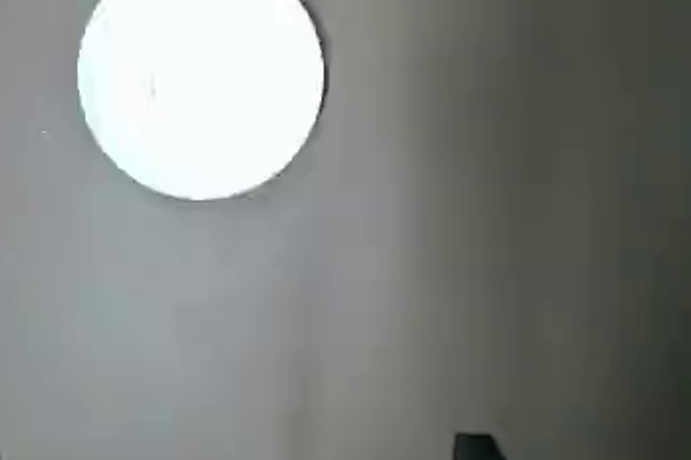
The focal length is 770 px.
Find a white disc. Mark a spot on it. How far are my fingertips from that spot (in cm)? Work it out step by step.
Where the fingertips would meet: at (230, 444), depth ~ 15.6 cm
White disc: at (199, 56), depth ~ 59.0 cm
Forward = object depth - fingertip depth = 59.0 - 15.6 = 43.4 cm
Right of the fingertips ~ -4.7 cm
Down from the fingertips ~ -15.7 cm
Straight-line distance = sqrt(forward**2 + right**2 + down**2) = sqrt(43.4**2 + (-4.7)**2 + (-15.7)**2) = 46.4 cm
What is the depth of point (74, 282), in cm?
62.5
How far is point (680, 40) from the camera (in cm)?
57.7
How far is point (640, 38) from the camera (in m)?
0.578
